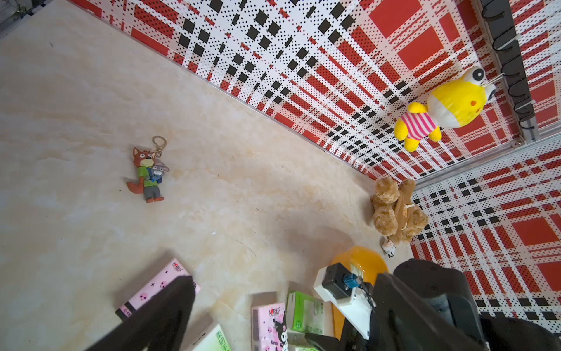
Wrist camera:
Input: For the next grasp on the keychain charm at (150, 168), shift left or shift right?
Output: Confirmed: left.
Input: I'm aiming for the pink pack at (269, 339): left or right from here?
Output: Left, judging by the image.
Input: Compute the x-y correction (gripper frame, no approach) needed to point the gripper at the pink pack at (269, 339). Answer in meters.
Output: It's 0.020 m left and 0.253 m down.
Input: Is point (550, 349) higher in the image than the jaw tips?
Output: No.
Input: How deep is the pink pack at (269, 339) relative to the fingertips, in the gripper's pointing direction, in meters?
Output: The pink pack at (269, 339) is 0.095 m ahead.
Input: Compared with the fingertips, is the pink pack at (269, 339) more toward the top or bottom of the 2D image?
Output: The pink pack at (269, 339) is closer to the bottom edge than the fingertips.
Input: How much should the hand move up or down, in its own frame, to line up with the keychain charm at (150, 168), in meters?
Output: You'd move 0.039 m down.
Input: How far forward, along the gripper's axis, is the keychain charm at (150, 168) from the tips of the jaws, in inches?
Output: Around 7.9 in forward.
